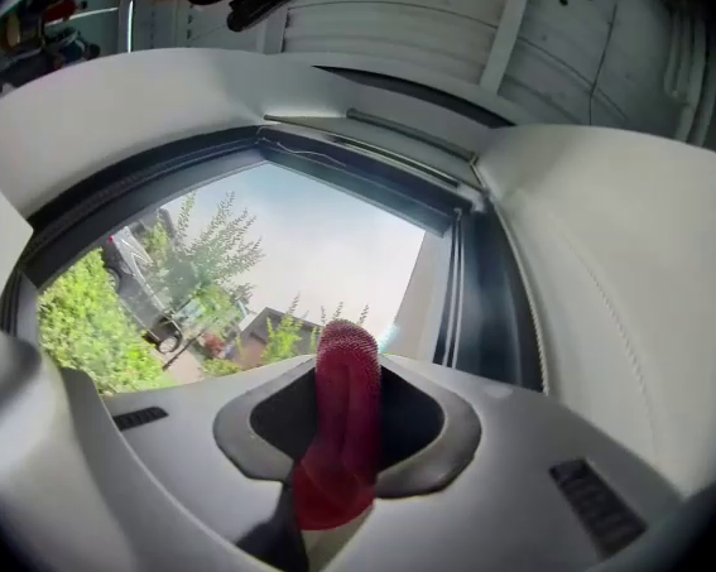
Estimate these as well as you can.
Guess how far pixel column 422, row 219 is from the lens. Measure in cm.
Along the camera's viewing axis, pixel column 422, row 219 is 46.7cm out.
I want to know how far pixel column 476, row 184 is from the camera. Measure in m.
From where the picture was taken, pixel column 476, row 184 is about 0.389m away.
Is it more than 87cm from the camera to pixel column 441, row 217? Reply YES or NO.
NO.
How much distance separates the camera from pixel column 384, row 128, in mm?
Measured from the camera, pixel column 384, row 128 is 843mm away.
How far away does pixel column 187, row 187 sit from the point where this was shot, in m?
The estimated depth of pixel column 187, row 187 from the camera is 0.356m.
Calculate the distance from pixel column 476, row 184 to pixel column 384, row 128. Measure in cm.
The distance separating pixel column 476, row 184 and pixel column 384, row 128 is roughly 78.0cm.
